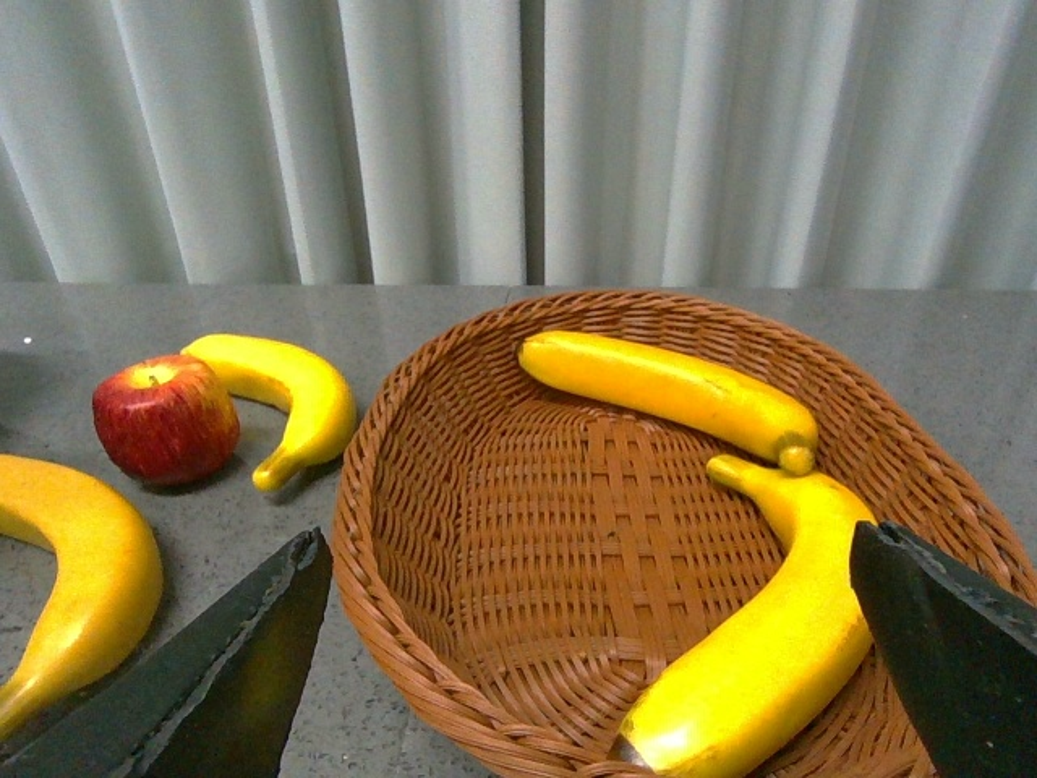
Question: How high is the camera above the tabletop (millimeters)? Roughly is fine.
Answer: 233

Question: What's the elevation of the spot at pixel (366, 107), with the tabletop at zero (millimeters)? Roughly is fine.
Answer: 165

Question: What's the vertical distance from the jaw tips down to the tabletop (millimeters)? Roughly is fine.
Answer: 163

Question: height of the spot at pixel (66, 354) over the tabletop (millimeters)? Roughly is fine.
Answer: 0

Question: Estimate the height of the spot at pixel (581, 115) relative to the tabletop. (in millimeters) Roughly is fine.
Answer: 158

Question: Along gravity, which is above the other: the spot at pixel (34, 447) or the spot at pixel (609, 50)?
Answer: spot at pixel (609, 50)

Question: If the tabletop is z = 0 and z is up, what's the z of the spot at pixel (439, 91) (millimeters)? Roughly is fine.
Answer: 176

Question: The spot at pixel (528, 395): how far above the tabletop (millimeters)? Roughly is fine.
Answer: 19

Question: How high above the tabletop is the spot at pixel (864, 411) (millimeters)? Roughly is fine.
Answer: 61

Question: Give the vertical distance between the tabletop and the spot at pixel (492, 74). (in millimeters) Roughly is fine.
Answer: 191

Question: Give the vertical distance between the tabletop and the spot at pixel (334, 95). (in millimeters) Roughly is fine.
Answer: 173

